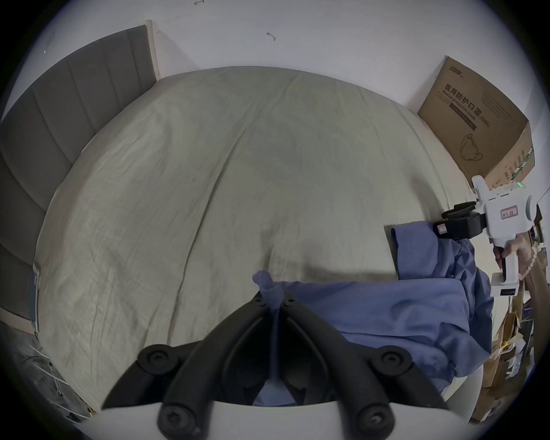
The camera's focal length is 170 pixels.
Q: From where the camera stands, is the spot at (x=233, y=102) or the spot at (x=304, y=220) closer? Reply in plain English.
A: Comparing the spot at (x=233, y=102) with the spot at (x=304, y=220), the nearer to the camera is the spot at (x=304, y=220).
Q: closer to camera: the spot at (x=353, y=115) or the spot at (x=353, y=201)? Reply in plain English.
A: Of the two, the spot at (x=353, y=115) and the spot at (x=353, y=201), the one nearest the camera is the spot at (x=353, y=201).
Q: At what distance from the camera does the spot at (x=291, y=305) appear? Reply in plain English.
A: The scene depth at the spot at (x=291, y=305) is 84 mm.
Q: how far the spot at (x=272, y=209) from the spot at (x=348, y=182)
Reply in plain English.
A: A string stretched from the spot at (x=272, y=209) to the spot at (x=348, y=182) would measure 127 mm.
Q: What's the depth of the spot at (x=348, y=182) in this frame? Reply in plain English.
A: In this image, the depth of the spot at (x=348, y=182) is roughly 234 mm.
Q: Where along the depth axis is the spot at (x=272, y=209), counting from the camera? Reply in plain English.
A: The distance between the lens and the spot at (x=272, y=209) is 199 mm.
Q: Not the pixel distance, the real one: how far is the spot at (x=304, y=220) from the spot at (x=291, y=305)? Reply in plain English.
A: As the crow flies, the spot at (x=304, y=220) to the spot at (x=291, y=305) is 125 mm.
